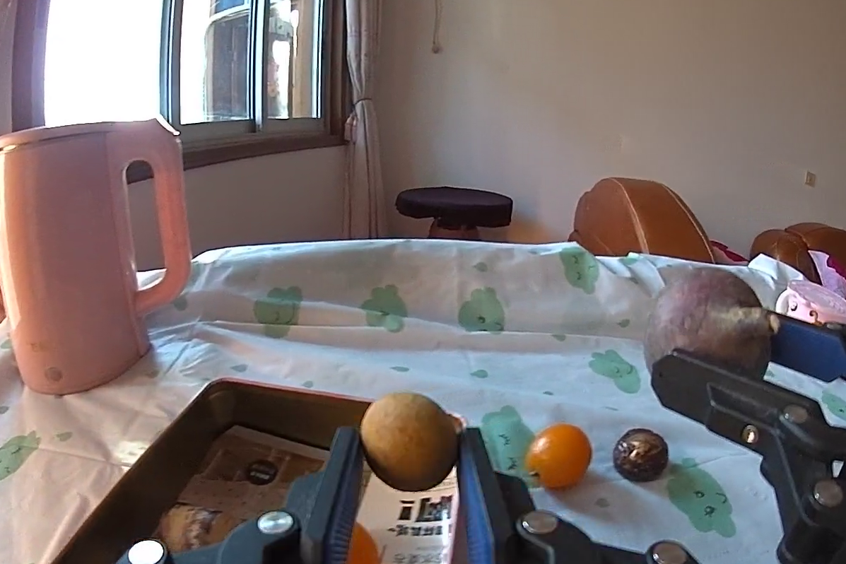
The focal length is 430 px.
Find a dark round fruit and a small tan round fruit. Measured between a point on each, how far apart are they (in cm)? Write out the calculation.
Dark round fruit: pixel (642, 449), depth ≈ 22.2 cm
Small tan round fruit: pixel (410, 440), depth ≈ 10.6 cm
Difference across the image ≈ 14.3 cm
Depth difference = 22.2 − 10.6 = 11.6 cm
Distance = √(difference across the image² + depth difference²) = √(14.3² + 11.6²) = 18.4 cm
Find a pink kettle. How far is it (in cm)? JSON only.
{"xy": [76, 306], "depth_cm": 26.6}
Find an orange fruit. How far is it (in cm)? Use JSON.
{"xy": [560, 453], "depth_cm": 21.6}
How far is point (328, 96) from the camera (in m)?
2.000
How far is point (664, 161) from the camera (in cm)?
200.9
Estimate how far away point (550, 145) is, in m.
2.181
